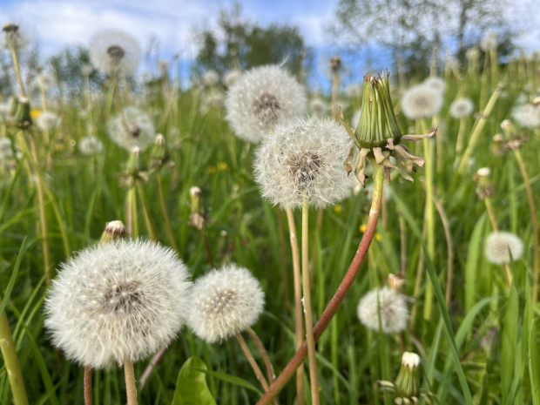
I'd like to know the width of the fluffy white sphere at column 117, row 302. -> About 2.0 inches.
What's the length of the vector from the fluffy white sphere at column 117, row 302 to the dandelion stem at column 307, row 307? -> About 2.6 inches.
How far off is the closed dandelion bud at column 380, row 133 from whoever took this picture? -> About 6.1 inches.
